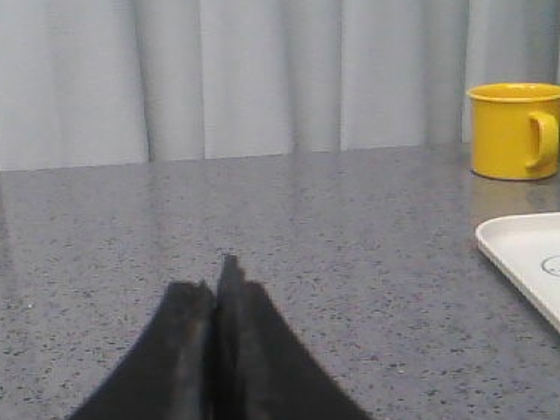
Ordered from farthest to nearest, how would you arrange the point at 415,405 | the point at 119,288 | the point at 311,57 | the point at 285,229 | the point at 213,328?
the point at 311,57, the point at 285,229, the point at 119,288, the point at 415,405, the point at 213,328

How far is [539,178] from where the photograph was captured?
60.4cm

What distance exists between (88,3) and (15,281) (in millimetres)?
319

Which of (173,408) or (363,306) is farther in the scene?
(363,306)

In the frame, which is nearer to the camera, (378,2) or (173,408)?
(173,408)

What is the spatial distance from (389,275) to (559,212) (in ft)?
0.540

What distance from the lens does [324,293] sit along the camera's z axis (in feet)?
1.353

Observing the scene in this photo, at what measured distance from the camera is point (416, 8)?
27.18 inches

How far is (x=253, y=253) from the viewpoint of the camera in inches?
18.64

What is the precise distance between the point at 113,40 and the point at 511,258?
41.5cm

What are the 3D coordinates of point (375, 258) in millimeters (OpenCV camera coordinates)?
(58, 30, 456)

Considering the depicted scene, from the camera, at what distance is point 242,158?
2.361ft

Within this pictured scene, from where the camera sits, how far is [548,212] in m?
0.528

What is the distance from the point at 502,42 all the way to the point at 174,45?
310 mm

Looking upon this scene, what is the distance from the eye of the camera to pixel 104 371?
1.110ft

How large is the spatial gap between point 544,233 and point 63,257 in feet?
1.016

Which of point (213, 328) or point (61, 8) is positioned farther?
point (61, 8)

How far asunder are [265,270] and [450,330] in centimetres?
12.3

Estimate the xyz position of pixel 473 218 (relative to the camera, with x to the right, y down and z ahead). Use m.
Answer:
(0.133, 0.006, 0.520)

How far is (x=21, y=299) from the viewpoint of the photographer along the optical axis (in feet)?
1.374

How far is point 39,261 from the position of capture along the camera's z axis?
474 millimetres

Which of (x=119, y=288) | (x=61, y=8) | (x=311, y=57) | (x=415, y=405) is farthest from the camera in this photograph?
(x=311, y=57)

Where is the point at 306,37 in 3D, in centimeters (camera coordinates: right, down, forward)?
(2.6, -16.7, 70.2)
